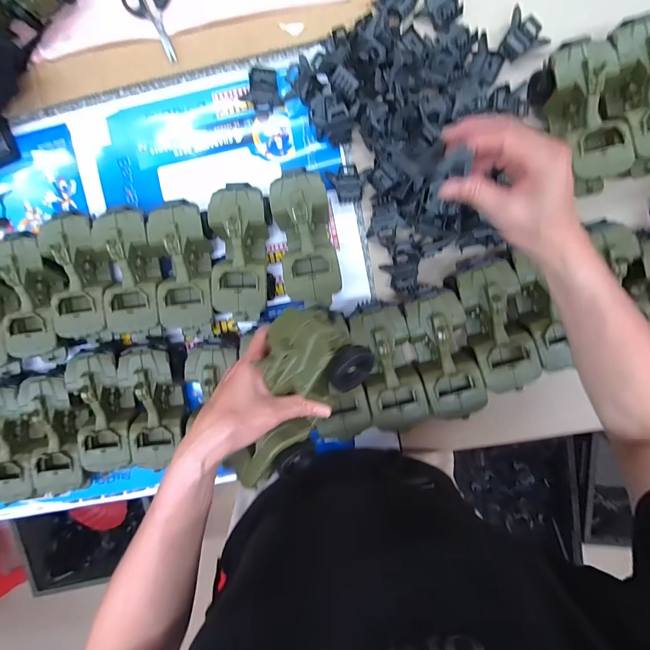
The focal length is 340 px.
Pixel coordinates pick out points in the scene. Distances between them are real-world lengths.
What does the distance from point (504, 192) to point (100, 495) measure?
28.49 inches

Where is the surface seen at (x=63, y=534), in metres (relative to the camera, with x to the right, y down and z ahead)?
(-0.824, 0.661, 1.081)

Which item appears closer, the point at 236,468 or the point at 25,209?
the point at 236,468

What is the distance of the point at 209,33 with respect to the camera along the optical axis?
51.6 cm

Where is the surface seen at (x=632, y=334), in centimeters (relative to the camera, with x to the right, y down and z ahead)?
(25.4, 0.8, 28.4)

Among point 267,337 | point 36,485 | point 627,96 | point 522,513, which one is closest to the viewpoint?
point 267,337

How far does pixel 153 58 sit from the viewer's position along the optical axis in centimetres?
52.4

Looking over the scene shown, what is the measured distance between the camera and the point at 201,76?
0.530 m

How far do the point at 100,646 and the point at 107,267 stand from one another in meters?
0.464

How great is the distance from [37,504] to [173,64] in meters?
0.761

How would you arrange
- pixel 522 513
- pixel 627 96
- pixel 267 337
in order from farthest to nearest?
pixel 522 513, pixel 627 96, pixel 267 337

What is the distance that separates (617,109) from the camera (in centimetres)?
47.8

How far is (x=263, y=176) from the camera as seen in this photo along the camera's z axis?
54.0 cm

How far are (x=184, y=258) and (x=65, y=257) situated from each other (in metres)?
0.166

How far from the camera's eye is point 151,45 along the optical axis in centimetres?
52.2

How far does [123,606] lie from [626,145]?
723 mm

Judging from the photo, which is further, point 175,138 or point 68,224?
point 175,138

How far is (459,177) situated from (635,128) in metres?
0.355

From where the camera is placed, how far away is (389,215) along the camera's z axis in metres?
0.493

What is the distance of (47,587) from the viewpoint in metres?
1.004

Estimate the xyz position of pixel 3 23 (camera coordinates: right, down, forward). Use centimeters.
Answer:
(-46.9, -44.0, 50.1)

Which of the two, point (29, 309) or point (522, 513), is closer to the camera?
point (29, 309)

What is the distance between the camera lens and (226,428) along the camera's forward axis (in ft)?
0.916
